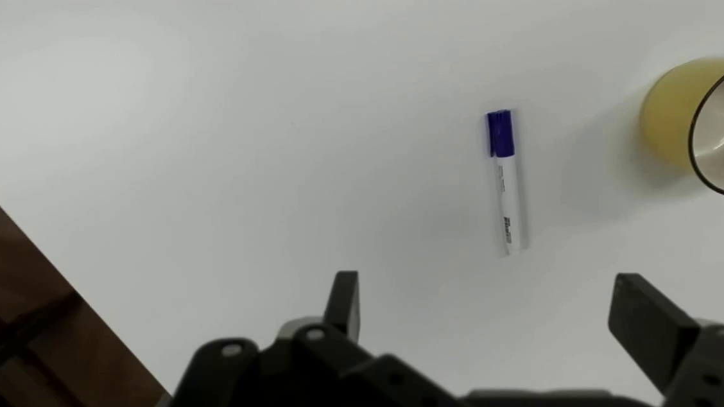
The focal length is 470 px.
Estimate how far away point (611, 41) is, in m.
0.375
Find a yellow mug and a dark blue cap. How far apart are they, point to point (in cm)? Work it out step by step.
Yellow mug: pixel (723, 117), depth ~ 39.1 cm
Dark blue cap: pixel (501, 140), depth ~ 39.5 cm
Difference in the image plane ~ 18.4 cm
Depth difference = 39.5 - 39.1 = 0.4 cm
Total distance = sqrt(difference in the image plane**2 + depth difference**2) = sqrt(18.4**2 + 0.4**2) = 18.4 cm
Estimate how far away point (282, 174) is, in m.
0.422
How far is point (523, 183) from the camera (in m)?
0.423
